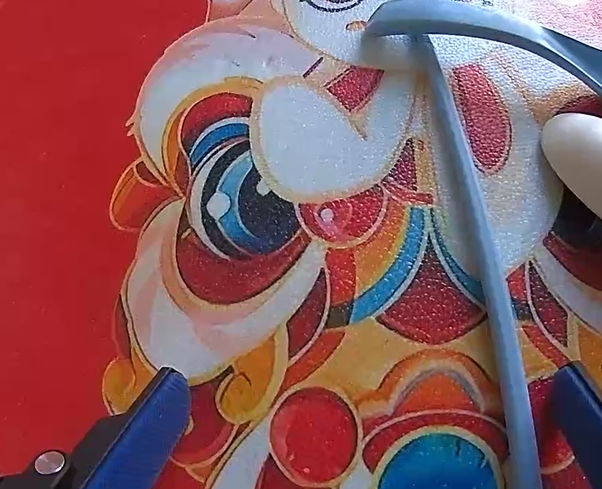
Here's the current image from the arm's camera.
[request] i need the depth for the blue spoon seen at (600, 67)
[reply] Around 13 cm
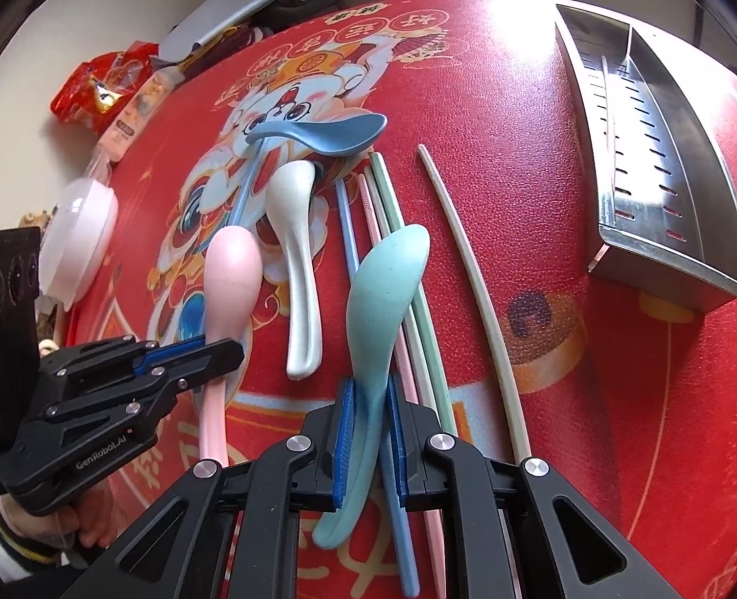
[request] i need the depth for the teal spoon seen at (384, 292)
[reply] Around 11 cm
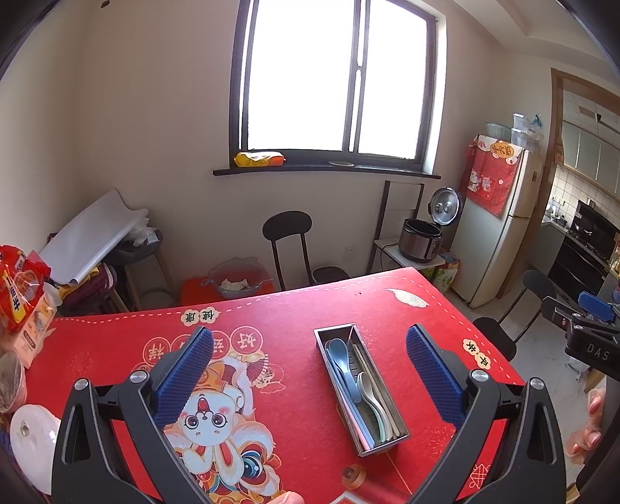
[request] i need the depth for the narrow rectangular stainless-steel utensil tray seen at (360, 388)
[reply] Around 39 cm
